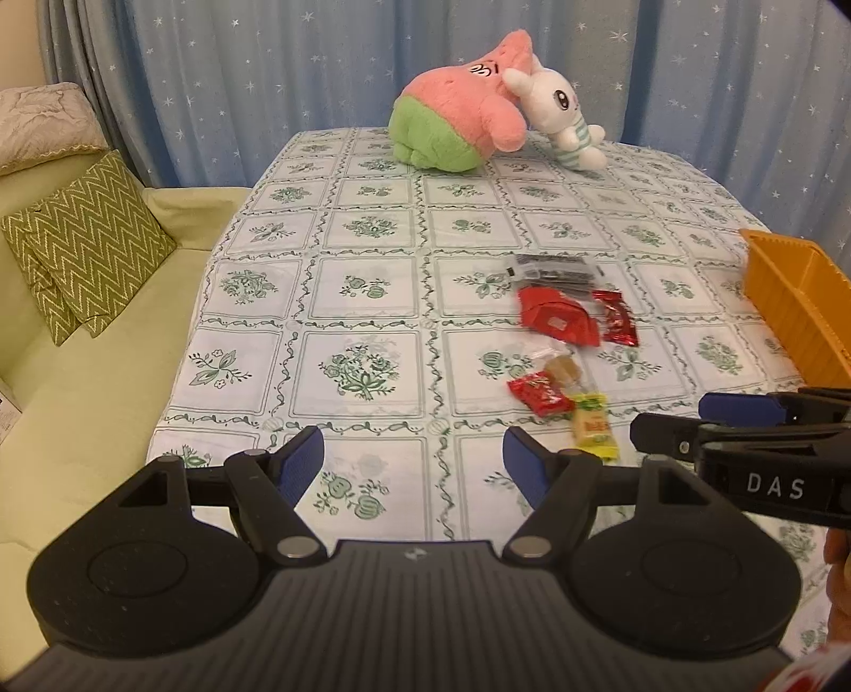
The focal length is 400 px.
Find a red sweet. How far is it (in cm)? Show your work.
Pixel: (548, 311)
Endpoints: (551, 336), (566, 296)
Span in pixels = sqrt((566 - 551)**2 + (336 - 296)**2) = 43 px
True span ~ 3.1 cm
Depth = focal length * true span / span in pixels = 400 * 3.1 / 43 = 28.8 cm
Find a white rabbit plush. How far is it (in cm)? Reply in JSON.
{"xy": [548, 97], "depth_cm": 42.3}
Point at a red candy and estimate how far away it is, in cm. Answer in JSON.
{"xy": [536, 390], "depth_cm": 23.8}
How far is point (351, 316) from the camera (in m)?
0.300
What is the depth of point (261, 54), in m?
0.700
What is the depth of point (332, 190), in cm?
44.1
